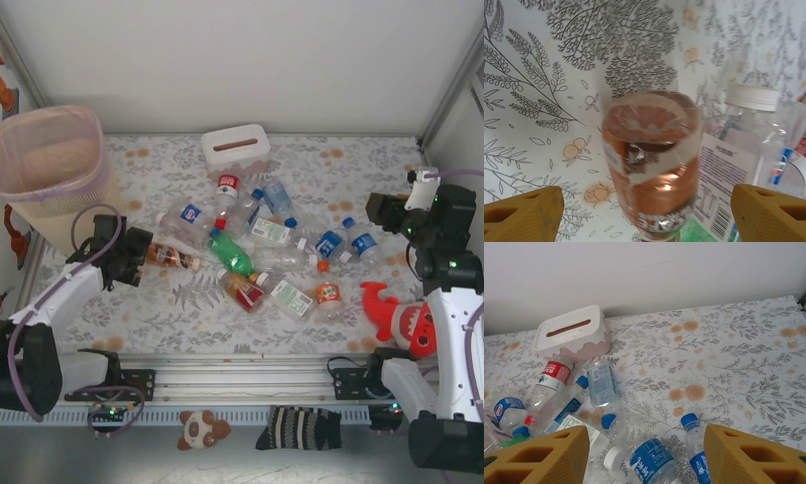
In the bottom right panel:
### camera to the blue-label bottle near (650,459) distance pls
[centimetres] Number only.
30.1

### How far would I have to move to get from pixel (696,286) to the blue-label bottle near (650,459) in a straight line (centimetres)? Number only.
48.1

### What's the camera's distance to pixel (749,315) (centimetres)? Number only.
51.0

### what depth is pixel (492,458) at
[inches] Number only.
2.5

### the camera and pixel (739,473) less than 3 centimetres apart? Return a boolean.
false

